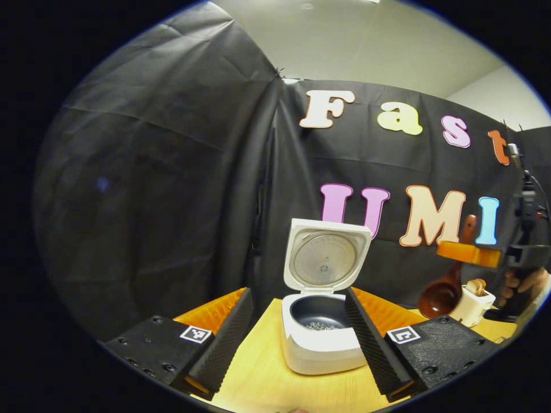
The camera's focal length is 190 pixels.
Q1. how much further back is pixel [275, 214] compared to pixel [217, 269]
A rough figure will do. Don't use digits.
A1. eighteen centimetres

Q2. how much further back is pixel [414, 261] compared to pixel [213, 314]
A rough figure will do. Don't use digits.
A2. fifty centimetres

Q3. how much further back is pixel [334, 80] compared to pixel [279, 307]
A rough figure will do. Don't use digits.
A3. eighteen centimetres

Q4. Is pixel [256, 140] more distant from the camera than 30 centimetres?
A4. yes

